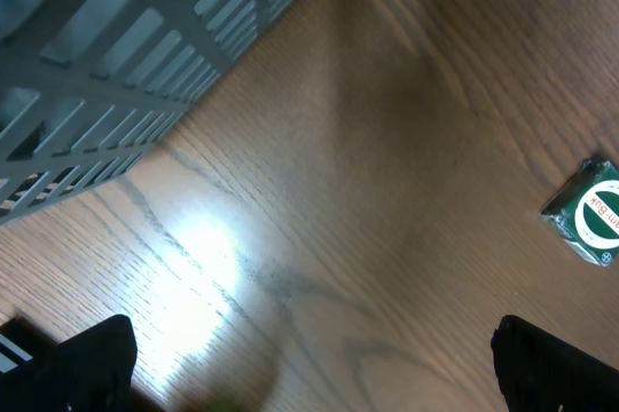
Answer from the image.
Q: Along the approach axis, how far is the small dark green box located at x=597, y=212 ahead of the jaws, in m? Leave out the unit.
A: 0.196
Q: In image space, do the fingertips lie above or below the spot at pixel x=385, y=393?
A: above
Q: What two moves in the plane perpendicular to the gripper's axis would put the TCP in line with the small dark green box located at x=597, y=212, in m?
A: 0.232 right, then 0.063 down
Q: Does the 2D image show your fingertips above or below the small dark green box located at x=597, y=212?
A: below
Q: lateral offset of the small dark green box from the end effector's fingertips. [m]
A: 0.232 right
